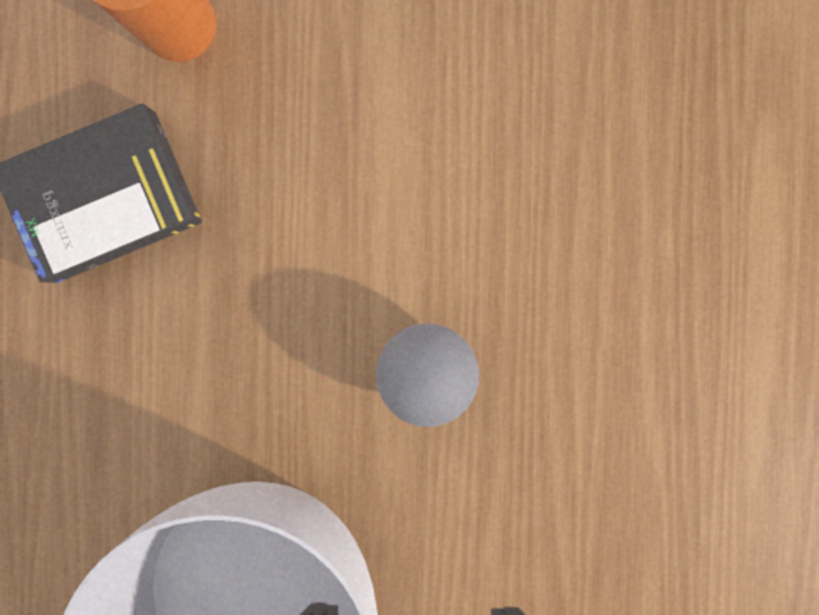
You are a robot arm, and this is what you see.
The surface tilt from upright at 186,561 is 90 deg.
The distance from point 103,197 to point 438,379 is 15 cm.
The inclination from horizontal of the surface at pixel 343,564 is 89 deg.
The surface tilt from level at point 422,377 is 8 deg.
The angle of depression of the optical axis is 89 deg.
